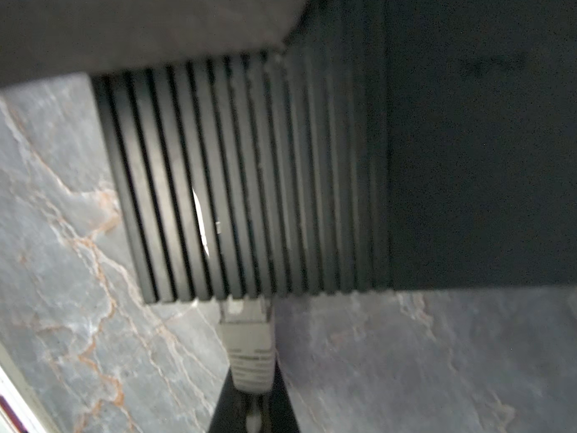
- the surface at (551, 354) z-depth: 88 millimeters
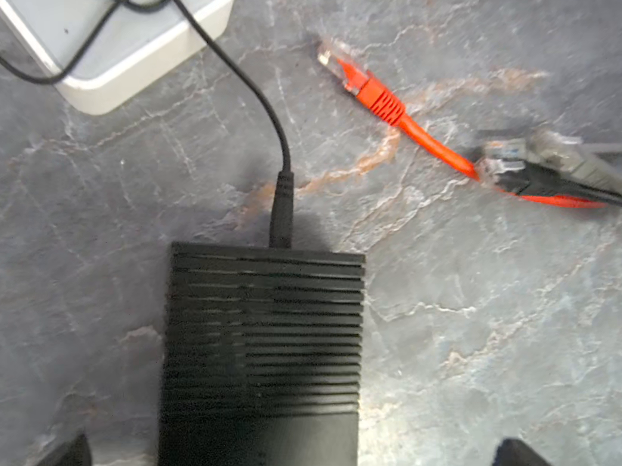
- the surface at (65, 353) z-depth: 128 millimeters
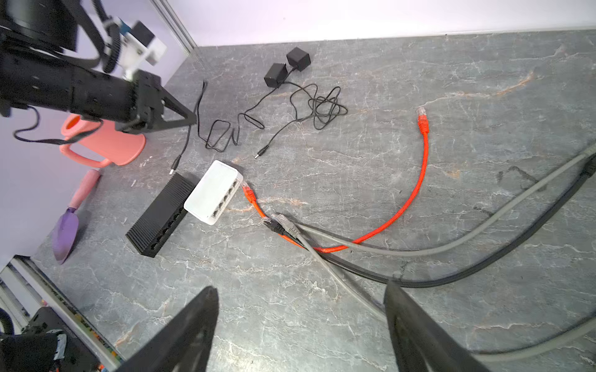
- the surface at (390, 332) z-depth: 95 millimeters
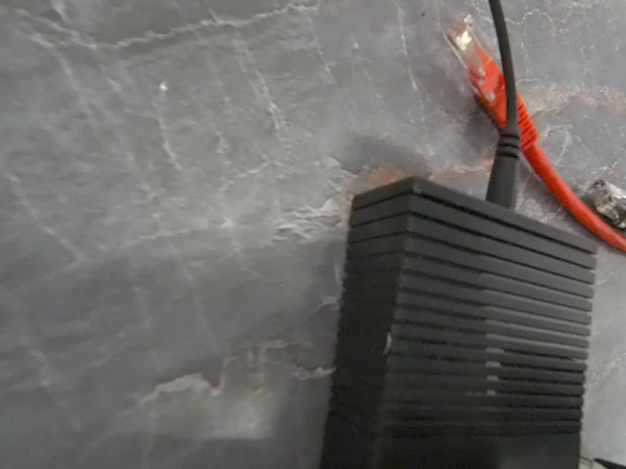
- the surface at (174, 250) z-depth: 93 millimeters
